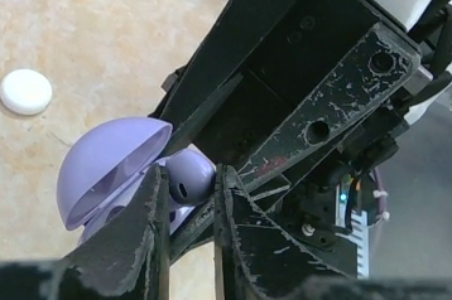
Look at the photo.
Need to know the nearer one: the small white disc @ (24,90) or the earbud @ (192,174).
The earbud.
Jaw opening for the small white disc @ (24,90)?
4.8 cm.
Estimate the real-world distance between the earbud @ (192,174) and the small white disc @ (24,90).
36.6 cm.
